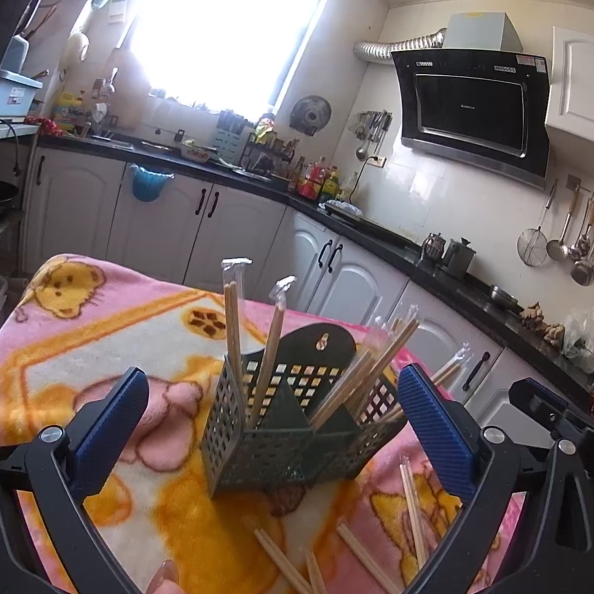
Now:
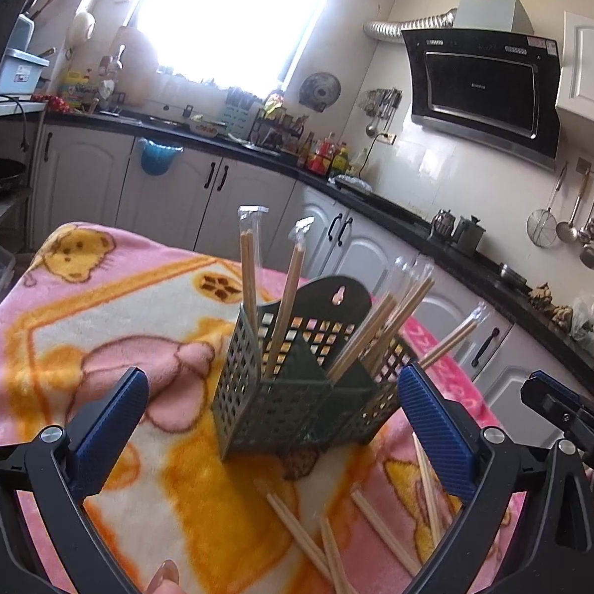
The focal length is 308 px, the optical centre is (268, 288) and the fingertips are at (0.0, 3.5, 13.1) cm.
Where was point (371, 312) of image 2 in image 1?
[355, 360]
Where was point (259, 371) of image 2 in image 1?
[243, 421]
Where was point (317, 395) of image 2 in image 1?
[301, 440]
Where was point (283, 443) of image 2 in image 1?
[269, 481]
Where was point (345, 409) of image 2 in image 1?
[329, 450]
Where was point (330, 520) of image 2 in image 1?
[315, 553]
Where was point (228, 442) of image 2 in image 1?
[216, 482]
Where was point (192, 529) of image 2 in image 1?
[183, 563]
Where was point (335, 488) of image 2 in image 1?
[321, 522]
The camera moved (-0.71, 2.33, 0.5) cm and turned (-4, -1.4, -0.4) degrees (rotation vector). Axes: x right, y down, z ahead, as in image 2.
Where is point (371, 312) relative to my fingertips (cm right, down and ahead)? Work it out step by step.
Match in image 1: (355, 360)
Lens distortion: too large to triangulate
Depth by eye ≈ 18.7 cm
Right of the camera ≈ 6.5 cm
Down from the camera ≈ 1.5 cm
From the fingertips = (right, down, depth) − fingertips = (6.5, 1.5, 18.7) − (0.0, 3.5, 13.1) = (6.5, -2.0, 5.6) cm
Between the fingers? no
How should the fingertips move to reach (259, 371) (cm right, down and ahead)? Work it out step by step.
Match in image 1: (243, 421)
Lens distortion: too large to triangulate
Depth by eye ≈ 19.7 cm
Right of the camera ≈ -0.6 cm
Down from the camera ≈ 5.5 cm
From the fingertips = (right, down, depth) − fingertips = (-0.6, 5.5, 19.7) − (0.0, 3.5, 13.1) = (-0.6, 2.0, 6.6) cm
Between the fingers? no
